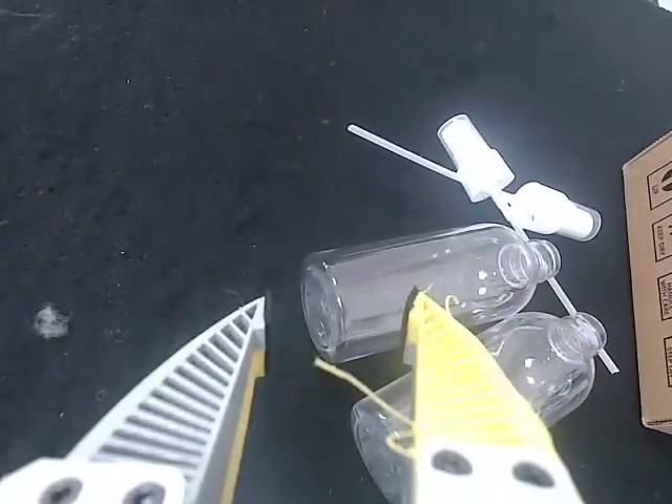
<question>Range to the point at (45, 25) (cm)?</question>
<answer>22.4 cm</answer>
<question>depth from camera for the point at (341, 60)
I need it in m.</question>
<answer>0.264 m</answer>
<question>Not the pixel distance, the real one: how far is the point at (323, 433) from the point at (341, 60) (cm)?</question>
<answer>19.2 cm</answer>
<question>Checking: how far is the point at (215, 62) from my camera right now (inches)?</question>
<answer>9.4 in</answer>
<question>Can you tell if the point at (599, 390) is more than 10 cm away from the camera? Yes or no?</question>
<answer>yes</answer>
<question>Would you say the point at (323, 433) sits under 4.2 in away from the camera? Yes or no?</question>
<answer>no</answer>
